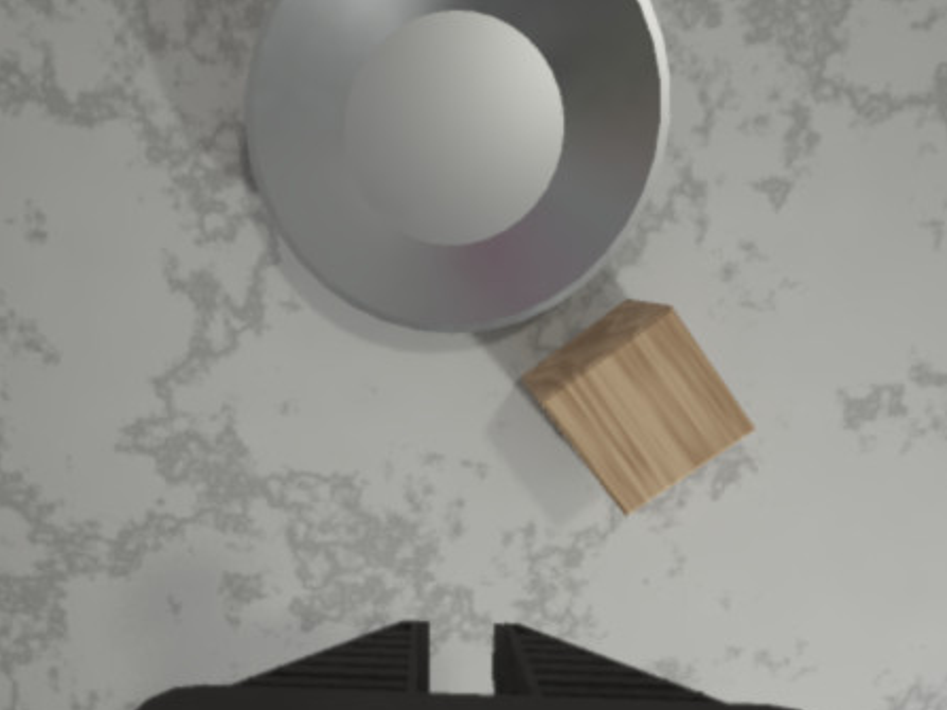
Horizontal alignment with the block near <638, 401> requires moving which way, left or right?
From what I can see, right.
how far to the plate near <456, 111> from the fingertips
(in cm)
The gap is 19.4 centimetres.
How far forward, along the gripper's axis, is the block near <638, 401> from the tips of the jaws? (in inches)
Something like 3.2 inches.
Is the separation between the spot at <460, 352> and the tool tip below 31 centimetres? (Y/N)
Y.
